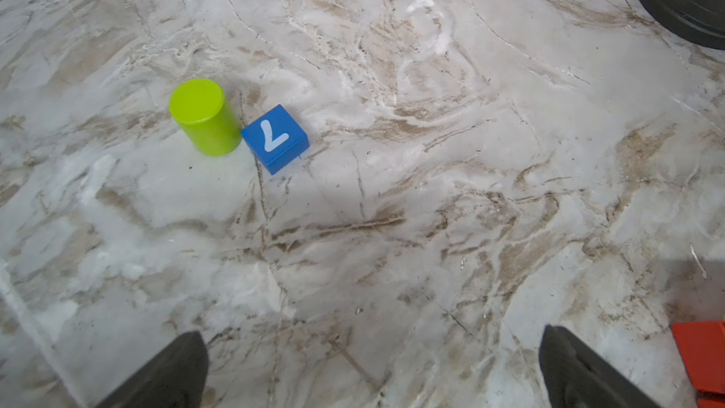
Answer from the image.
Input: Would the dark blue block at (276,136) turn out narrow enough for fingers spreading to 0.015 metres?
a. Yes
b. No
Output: b.
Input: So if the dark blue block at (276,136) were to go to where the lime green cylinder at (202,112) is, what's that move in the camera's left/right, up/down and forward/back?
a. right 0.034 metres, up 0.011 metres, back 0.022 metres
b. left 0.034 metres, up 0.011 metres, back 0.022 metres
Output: b.
